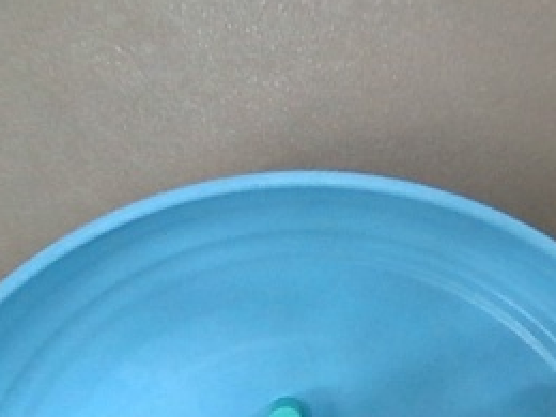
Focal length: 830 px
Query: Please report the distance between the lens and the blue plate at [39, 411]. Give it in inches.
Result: The camera is 7.5in from the blue plate at [39, 411].
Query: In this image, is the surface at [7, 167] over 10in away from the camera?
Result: Nope.
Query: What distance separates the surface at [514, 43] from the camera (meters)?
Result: Estimated at 0.193m.
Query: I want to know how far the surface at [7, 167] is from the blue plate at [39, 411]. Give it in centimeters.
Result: I'd say 5.6cm.
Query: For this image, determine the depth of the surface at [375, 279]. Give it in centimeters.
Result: Approximately 18.7cm.
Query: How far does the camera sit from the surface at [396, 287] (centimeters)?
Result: Somewhere near 18.7cm.
